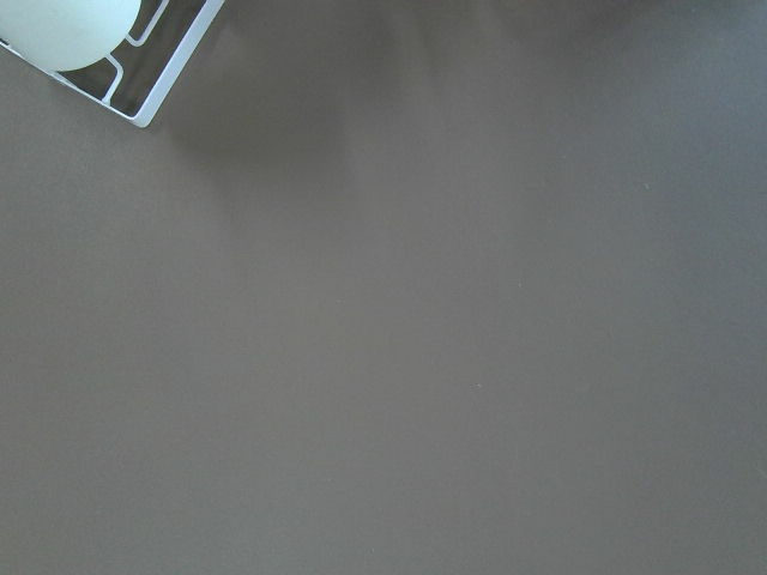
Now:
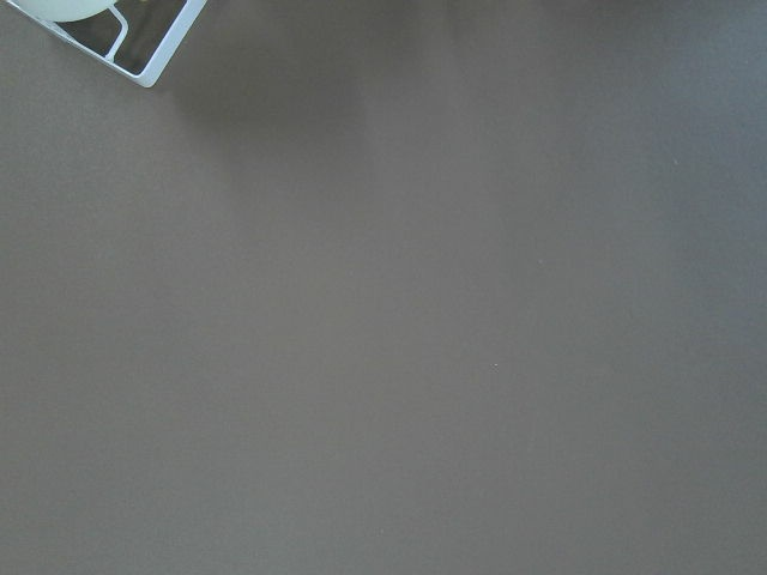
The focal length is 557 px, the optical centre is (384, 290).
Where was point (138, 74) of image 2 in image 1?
[133, 116]
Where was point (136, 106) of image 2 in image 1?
[131, 145]
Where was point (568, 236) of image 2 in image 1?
[545, 260]
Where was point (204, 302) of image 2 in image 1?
[197, 331]
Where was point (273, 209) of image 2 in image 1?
[263, 240]
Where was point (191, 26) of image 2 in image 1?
[182, 69]
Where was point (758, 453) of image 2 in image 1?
[737, 467]
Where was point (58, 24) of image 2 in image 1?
[58, 72]
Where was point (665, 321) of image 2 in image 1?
[642, 340]
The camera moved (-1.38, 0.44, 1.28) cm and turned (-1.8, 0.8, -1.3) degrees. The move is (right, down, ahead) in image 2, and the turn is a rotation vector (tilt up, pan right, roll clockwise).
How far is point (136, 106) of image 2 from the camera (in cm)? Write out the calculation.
Match in image 1: (131, 145)
Lens distortion: small
With the camera's turn undone = (131, 145) rotated by (1.8, -0.8, 1.3) degrees = (123, 119)
Disparity in x = 123 − 136 = -13 px
Pixels from centre = 123 − 384 = -261 px
Depth = (focal length × move right − pixels from centre × move ahead) ÷ disparity = (557 × (-1.38) − (-261) × 1.28) ÷ (-13) = (-768.66 − (-334.08)) ÷ (-13) = -434.58 ÷ (-13) = 33.4 cm
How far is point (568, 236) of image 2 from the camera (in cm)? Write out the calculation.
Match in image 1: (545, 260)
Lens distortion: small
With the camera's turn undone = (545, 260) rotated by (1.8, -0.8, 1.3) degrees = (538, 246)
Disparity in x = 538 − 568 = -30 px
Pixels from centre = 538 − 384 = 154 px
Depth = (focal length × move right − pixels from centre × move ahead) ÷ disparity = (557 × (-1.38) − 154 × 1.28) ÷ (-30) = (-768.66 − 197.12) ÷ (-30) = -965.78 ÷ (-30) = 32.2 cm
